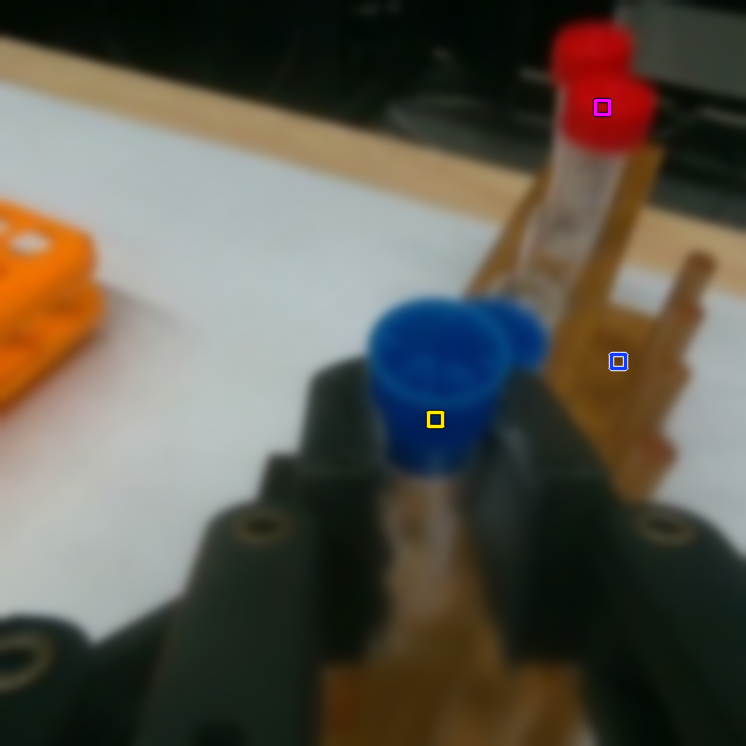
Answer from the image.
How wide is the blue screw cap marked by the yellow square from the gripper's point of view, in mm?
13

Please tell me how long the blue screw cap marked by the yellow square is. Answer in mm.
19

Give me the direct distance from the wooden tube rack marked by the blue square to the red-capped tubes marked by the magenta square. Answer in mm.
129

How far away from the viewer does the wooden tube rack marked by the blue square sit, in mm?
268

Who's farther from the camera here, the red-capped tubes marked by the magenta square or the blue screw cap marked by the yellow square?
red-capped tubes

